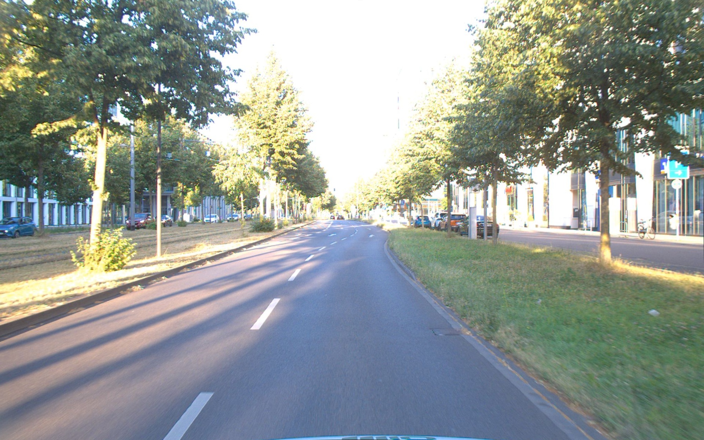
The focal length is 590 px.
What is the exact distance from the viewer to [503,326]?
770cm

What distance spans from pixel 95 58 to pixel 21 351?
279 inches

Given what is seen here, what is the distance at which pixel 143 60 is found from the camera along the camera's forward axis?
12.0m

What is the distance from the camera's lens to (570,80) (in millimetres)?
12715

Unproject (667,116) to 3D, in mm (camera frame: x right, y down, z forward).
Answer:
(6677, -2064, 12771)

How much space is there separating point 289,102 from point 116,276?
30485mm

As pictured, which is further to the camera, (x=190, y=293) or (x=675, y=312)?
(x=190, y=293)

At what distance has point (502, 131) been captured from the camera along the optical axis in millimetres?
15952

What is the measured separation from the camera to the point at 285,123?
132 ft

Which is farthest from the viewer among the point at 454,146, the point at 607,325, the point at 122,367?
the point at 454,146

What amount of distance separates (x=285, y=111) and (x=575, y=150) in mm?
28041

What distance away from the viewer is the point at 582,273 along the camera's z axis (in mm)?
13406

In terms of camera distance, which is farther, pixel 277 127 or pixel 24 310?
pixel 277 127

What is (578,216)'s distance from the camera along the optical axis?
50438mm

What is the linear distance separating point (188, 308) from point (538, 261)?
1015cm

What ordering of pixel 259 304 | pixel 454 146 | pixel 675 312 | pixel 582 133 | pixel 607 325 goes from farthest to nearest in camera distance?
pixel 454 146 > pixel 582 133 > pixel 259 304 > pixel 675 312 > pixel 607 325

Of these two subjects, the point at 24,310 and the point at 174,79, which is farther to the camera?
the point at 174,79

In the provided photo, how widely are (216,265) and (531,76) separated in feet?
33.6

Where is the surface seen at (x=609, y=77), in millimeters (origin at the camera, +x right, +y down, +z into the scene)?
(5153, -2716, 12137)

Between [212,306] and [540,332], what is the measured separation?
5.48m

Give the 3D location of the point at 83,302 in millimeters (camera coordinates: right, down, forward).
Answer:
(-4453, 1334, 9624)

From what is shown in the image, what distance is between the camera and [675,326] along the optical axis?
7.14 meters

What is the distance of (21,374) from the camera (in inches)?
226
